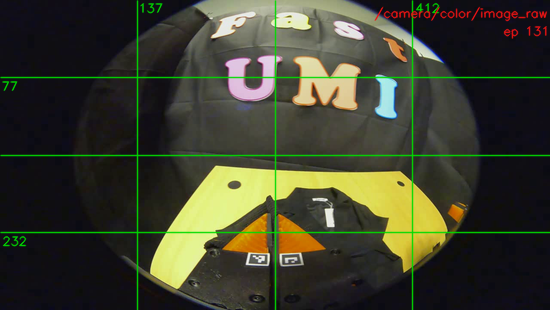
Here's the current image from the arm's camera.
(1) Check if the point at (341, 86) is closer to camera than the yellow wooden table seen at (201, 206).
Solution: No.
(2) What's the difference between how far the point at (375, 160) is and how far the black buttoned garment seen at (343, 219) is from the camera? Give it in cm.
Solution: 31.0
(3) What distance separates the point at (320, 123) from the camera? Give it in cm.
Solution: 61.1
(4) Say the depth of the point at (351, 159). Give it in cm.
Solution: 66.0
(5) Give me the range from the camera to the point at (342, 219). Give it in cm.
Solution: 31.4
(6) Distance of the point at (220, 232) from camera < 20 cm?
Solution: No.
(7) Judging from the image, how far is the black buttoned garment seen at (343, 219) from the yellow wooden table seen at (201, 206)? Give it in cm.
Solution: 42.5
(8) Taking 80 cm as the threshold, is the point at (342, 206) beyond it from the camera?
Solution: No.
